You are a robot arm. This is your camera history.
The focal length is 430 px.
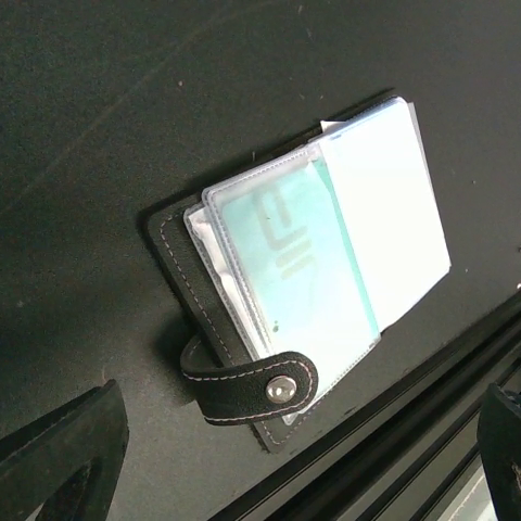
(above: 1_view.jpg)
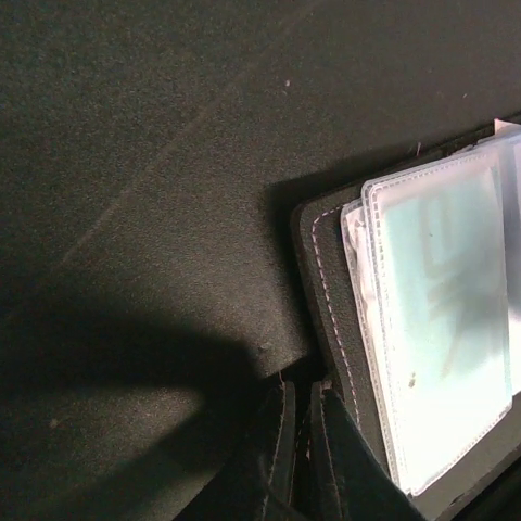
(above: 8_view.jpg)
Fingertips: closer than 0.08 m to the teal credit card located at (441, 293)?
Yep.

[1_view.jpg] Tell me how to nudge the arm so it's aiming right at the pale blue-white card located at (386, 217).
Right by 0.038 m and up by 0.005 m.

